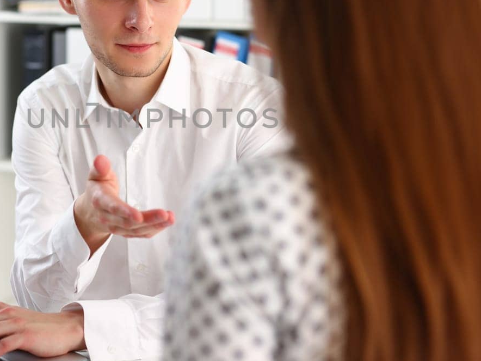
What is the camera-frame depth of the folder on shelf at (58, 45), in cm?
291.8
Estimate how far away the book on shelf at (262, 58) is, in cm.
278.7
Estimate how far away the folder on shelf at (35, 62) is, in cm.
295.3
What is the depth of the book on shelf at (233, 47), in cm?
279.3
